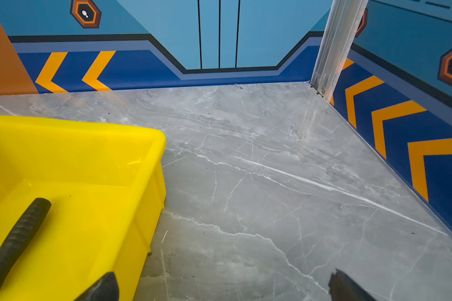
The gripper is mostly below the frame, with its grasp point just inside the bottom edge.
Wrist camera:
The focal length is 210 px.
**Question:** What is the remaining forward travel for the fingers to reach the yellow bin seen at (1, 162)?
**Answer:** about 12.3 centimetres

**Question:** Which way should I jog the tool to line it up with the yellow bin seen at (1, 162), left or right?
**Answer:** left

